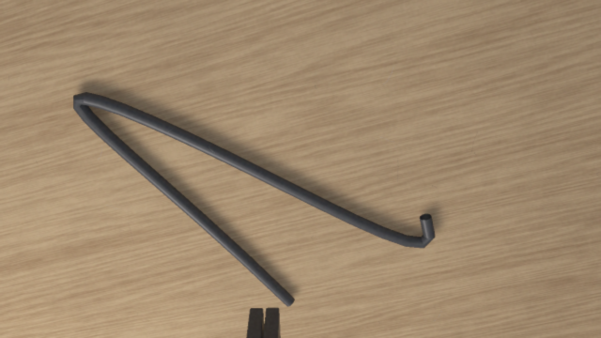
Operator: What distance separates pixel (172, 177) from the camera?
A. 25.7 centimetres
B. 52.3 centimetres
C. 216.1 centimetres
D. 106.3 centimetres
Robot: A
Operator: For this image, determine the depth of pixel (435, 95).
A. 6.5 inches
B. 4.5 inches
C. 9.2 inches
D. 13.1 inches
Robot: C
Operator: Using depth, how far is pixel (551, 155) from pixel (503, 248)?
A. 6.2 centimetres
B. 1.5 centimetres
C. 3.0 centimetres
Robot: A
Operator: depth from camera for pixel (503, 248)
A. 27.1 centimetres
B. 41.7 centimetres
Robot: A
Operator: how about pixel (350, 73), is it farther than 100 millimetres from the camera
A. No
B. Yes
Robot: B
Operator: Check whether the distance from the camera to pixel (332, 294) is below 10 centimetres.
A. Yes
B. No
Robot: B
